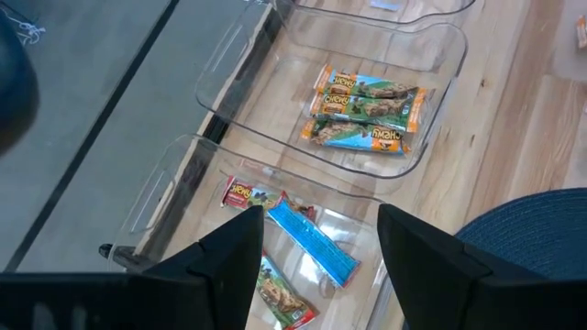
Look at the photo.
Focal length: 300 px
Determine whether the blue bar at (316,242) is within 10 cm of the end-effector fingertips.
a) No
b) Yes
a)
